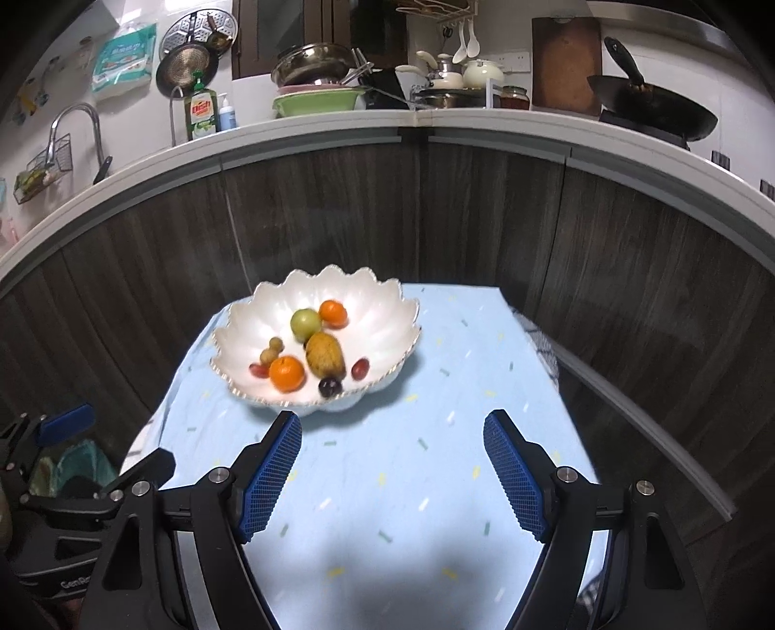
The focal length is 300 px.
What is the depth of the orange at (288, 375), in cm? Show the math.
Physical span: about 4.5 cm
Opposite edges: (277, 358), (297, 389)
Span in pixels = sqrt((297 - 277)^2 + (389 - 358)^2) = 37 px
Distance from the camera = focal length * physical span / span in pixels = 300 * 4.5 / 37 = 36.5 cm
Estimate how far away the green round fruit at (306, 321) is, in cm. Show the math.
Physical span: about 4.5 cm
Opposite edges: (292, 332), (317, 313)
Span in pixels = sqrt((317 - 292)^2 + (332 - 313)^2) = 31 px
Distance from the camera = focal length * physical span / span in pixels = 300 * 4.5 / 31 = 43.5 cm
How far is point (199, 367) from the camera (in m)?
0.392
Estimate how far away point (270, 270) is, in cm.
59.8
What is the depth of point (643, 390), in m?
0.341
